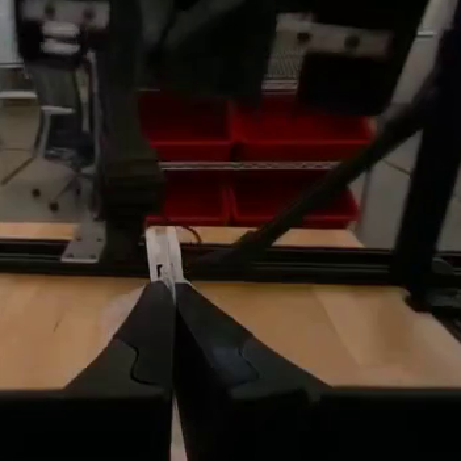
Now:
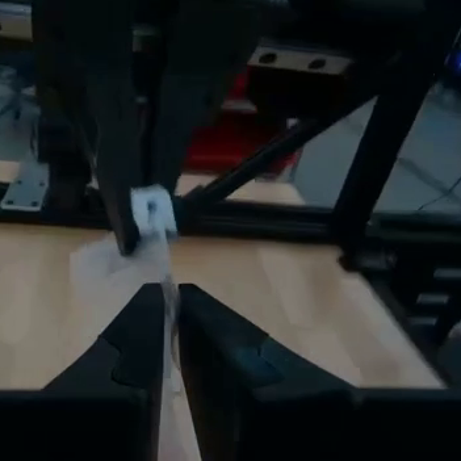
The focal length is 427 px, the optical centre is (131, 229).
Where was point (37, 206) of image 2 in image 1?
[95, 259]
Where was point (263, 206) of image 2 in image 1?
[318, 251]
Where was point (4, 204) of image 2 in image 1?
[64, 257]
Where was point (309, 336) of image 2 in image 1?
[377, 376]
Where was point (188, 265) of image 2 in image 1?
[243, 309]
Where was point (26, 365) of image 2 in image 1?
hidden
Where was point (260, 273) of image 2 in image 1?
[320, 315]
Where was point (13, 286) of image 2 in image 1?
[74, 331]
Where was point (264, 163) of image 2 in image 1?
[313, 205]
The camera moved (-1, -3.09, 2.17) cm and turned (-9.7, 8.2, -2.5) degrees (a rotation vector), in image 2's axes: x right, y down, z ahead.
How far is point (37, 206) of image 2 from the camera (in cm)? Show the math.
Same point in image 1: (95, 259)
Lens distortion: small
Without the rotation = (95, 259) rotated by (9.7, -8.2, 2.5) degrees = (32, 183)
Parallax in y = 183 - 206 = -23 px
Pixels from centre = 183 - 229 = -46 px
Depth = (focal length * move down - pixels from centre * move ahead) / parallax = (427 * (-3.09) - (-46) * 2.17) / (-23) = (-1319.43 - (-99.82)) / (-23) = -1219.61 / (-23) = 53.0 cm
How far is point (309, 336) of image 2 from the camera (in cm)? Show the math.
Same point in image 1: (377, 376)
Lens distortion: small
Without the rotation = (377, 376) rotated by (9.7, -8.2, 2.5) degrees = (289, 300)
Parallax in y = 300 - 336 = -36 px
Pixels from centre = 300 - 229 = 71 px
Depth = (focal length * move down - pixels from centre * move ahead) / parallax = (427 * (-3.09) - 71 * 2.17) / (-36) = (-1319.43 - 154.07) / (-36) = -1473.5 / (-36) = 40.9 cm
